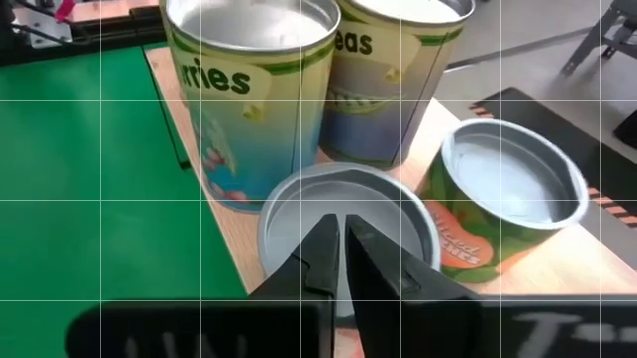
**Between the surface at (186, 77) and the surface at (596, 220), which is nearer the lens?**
The surface at (186, 77), by the look of it.

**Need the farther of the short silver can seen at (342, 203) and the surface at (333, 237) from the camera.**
The short silver can seen at (342, 203) is the more distant one.

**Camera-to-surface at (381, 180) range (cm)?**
Estimated at 13.7cm.

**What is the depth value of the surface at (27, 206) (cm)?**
The camera is 34.8cm from the surface at (27, 206).

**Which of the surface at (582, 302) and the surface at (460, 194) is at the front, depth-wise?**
Should be the surface at (582, 302).

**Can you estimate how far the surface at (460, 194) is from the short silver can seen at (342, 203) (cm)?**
~4.9cm

